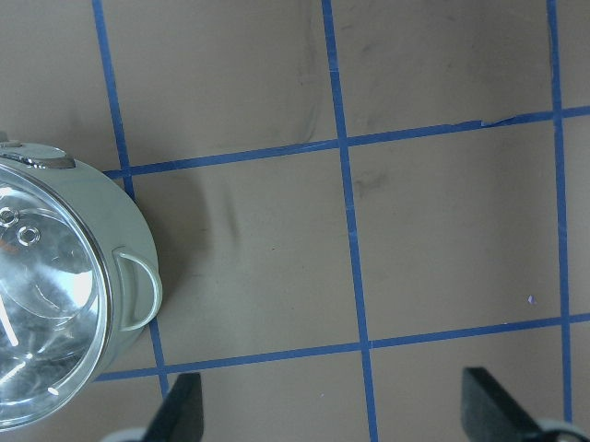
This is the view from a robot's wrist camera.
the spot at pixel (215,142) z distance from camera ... 18in.
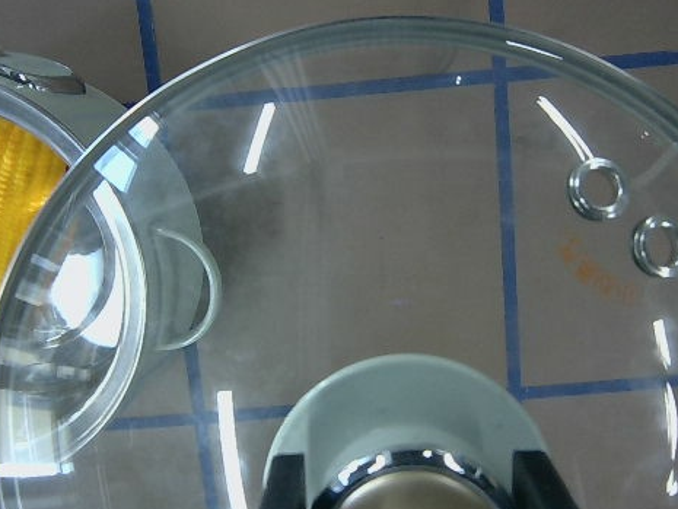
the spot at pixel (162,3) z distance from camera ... 18in.
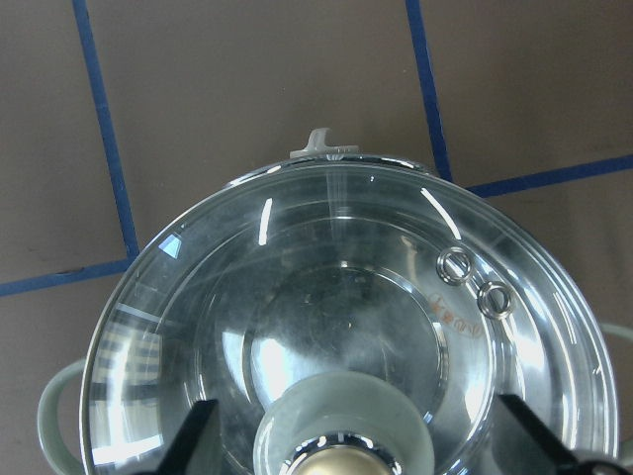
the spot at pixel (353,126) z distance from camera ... 13in.
